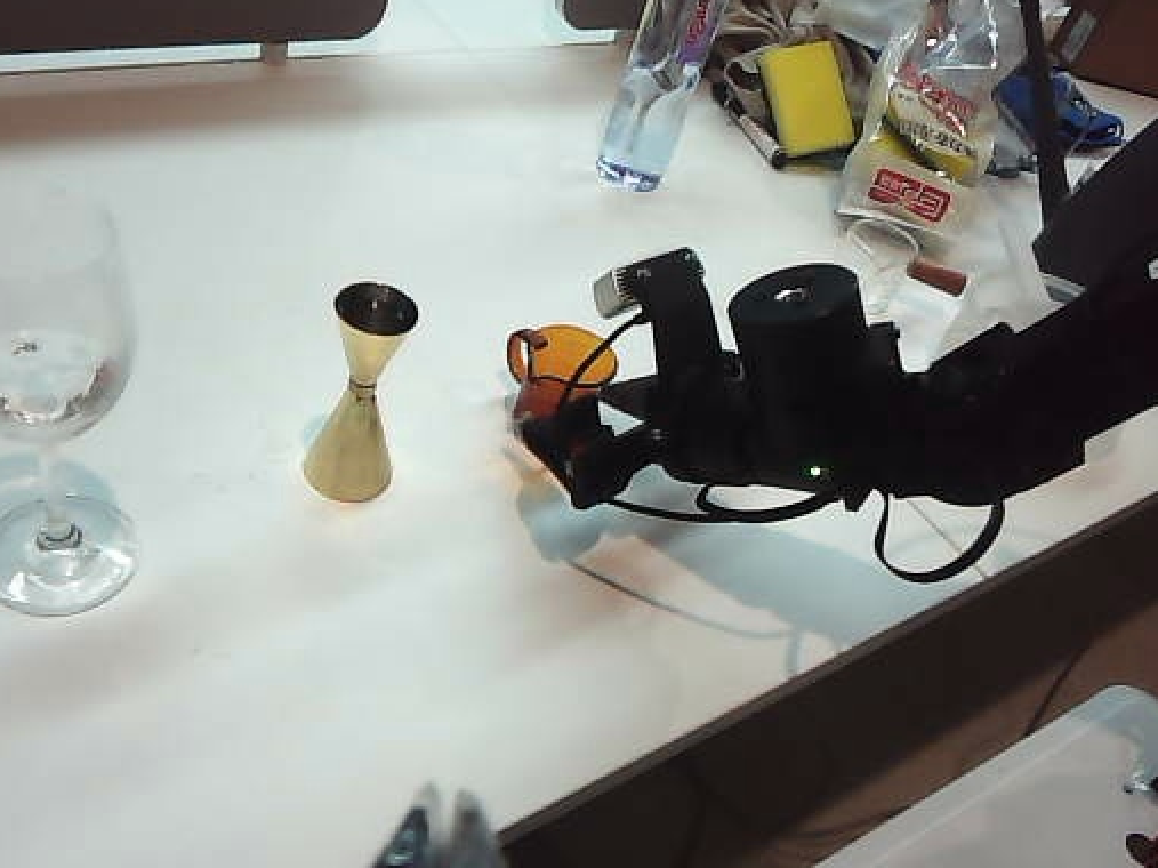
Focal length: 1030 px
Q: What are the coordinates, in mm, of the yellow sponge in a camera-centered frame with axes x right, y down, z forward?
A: (252, -350, 1016)
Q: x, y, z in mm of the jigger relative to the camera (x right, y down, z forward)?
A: (-111, 19, 593)
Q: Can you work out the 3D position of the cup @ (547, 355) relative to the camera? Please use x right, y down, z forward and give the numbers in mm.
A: (3, -49, 655)
